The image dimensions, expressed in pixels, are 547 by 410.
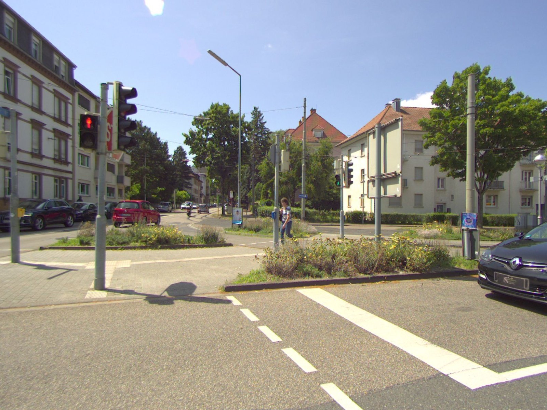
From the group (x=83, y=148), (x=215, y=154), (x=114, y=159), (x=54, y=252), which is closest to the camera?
(x=83, y=148)

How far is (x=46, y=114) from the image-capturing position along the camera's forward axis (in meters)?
26.8

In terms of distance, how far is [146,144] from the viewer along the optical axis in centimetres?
5233

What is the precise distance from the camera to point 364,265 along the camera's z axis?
285 inches

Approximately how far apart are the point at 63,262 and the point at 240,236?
24.6ft

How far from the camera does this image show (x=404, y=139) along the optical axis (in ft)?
125

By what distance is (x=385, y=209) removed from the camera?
37645mm

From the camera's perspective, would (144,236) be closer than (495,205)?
Yes

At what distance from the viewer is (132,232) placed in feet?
35.3

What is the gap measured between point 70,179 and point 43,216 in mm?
15520

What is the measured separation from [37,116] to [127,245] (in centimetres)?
2211

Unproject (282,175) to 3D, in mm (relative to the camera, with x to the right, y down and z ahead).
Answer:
(883, -2928, 34888)

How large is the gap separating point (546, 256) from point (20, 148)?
1146 inches

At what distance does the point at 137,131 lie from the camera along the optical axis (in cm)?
5331

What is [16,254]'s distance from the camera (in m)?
7.97

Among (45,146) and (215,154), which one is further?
(215,154)

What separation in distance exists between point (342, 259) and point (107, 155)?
503 cm

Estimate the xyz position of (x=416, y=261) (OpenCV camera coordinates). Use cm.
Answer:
(320, 122, 757)

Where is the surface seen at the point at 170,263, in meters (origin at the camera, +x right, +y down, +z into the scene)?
(-2.38, 1.29, 7.73)

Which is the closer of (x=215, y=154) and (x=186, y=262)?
(x=186, y=262)

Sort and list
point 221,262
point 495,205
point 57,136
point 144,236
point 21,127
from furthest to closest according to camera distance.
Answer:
point 495,205 → point 57,136 → point 21,127 → point 144,236 → point 221,262

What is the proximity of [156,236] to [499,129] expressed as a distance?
80.3 ft

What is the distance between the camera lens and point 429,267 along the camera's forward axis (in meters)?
7.63
